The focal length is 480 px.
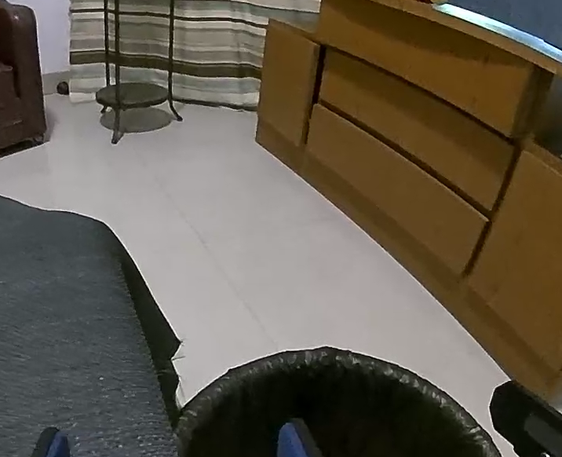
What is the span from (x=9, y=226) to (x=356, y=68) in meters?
1.152

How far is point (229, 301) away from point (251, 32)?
1257 millimetres

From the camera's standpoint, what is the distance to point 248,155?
1.705m

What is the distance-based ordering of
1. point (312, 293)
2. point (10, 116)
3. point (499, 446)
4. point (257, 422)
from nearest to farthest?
1. point (257, 422)
2. point (499, 446)
3. point (312, 293)
4. point (10, 116)

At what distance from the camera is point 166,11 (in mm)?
1772

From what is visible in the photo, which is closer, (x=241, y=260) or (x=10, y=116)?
(x=241, y=260)

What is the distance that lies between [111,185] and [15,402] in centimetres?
135.6

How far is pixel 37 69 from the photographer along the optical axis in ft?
4.802

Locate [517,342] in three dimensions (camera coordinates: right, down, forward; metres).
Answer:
(0.543, 0.225, 0.976)

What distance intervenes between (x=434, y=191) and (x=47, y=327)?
3.489 feet

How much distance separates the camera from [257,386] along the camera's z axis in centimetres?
30.8

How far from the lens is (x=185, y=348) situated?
93.7 centimetres

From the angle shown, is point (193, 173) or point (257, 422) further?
point (193, 173)

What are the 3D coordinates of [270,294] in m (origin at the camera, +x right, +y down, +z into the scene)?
(-0.024, 0.153, 1.114)

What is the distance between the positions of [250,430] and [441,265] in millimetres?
947

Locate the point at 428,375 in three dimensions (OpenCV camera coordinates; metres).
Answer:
(0.329, 0.299, 0.977)

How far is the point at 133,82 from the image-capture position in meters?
1.809

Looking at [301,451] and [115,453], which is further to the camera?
[115,453]

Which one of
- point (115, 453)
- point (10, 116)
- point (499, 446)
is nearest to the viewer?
point (115, 453)

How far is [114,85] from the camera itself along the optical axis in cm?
172.8

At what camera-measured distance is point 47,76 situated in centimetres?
201.3

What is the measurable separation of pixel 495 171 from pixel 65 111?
5.532 ft

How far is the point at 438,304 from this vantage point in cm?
118.9
